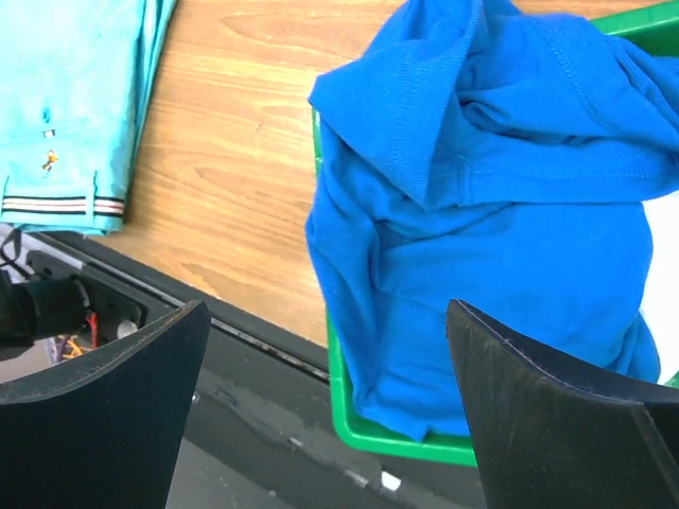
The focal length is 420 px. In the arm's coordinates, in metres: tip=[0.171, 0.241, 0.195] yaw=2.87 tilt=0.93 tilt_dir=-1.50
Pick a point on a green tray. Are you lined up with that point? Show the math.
Green tray: pixel (651, 27)
Going straight down, the gripper lands at: (420, 282)
Gap right in the picture ≈ 0.123 m
Gap up in the picture ≈ 0.130 m
Picture right, in the arm's axes = (cos(yaw), sin(yaw)) = (cos(2.87), sin(2.87)) = (-0.963, 0.268)
Picture up, in the arm's axes = (-sin(yaw), cos(yaw)) = (-0.268, -0.963)
Move = gap right * picture right + gap up * picture up = 0.123 * (-0.963, 0.268) + 0.130 * (-0.268, -0.963) = (-0.153, -0.092) m
Goal = tip + move = (0.171, 0.241) + (-0.153, -0.092) = (0.018, 0.149) m
Length of the move = sqrt((-0.153)^2 + (-0.092)^2) = 0.179 m
Lined up (within 0.02 m)? 0.179 >= 0.02, so no
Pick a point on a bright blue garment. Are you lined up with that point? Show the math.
Bright blue garment: pixel (499, 140)
Going straight down, the gripper lands at: (420, 282)
Gap right in the picture ≈ 0.051 m
Gap up in the picture ≈ 0.084 m
Picture right, in the arm's axes = (cos(yaw), sin(yaw)) = (cos(2.87), sin(2.87)) = (-0.963, 0.268)
Picture up, in the arm's axes = (-sin(yaw), cos(yaw)) = (-0.268, -0.963)
Move = gap right * picture right + gap up * picture up = 0.051 * (-0.963, 0.268) + 0.084 * (-0.268, -0.963) = (-0.072, -0.067) m
Goal = tip + move = (0.171, 0.241) + (-0.072, -0.067) = (0.099, 0.174) m
Length of the move = sqrt((-0.072)^2 + (-0.067)^2) = 0.098 m
Lined up (within 0.02 m)? 0.098 >= 0.02, so no
